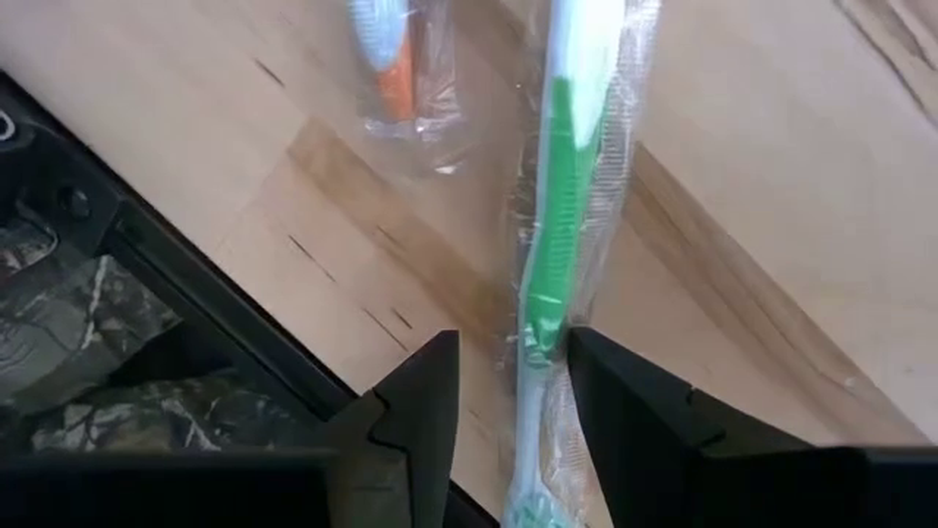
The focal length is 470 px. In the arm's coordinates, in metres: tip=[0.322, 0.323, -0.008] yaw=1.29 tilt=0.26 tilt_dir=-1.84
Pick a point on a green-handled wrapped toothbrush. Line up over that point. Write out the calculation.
Green-handled wrapped toothbrush: pixel (562, 162)
Where the gripper would land: (523, 343)
Offset right in the image ≈ 0.007 m
Offset up in the image ≈ 0.043 m
Image right, in the arm's axes = (cos(yaw), sin(yaw)) = (cos(1.29), sin(1.29)) = (0.277, 0.961)
Image up, in the arm's axes = (-sin(yaw), cos(yaw)) = (-0.961, 0.277)
Move = offset right * image right + offset up * image up = 0.007 * (0.277, 0.961) + 0.043 * (-0.961, 0.277) = (-0.039, 0.019) m
Target = tip + move = (0.322, 0.323) + (-0.039, 0.019) = (0.283, 0.342) m
Length of the move = sqrt((-0.039)^2 + 0.019^2) = 0.043 m
Lined up to begin with (within 0.02 m)? 0.043 >= 0.02, so no
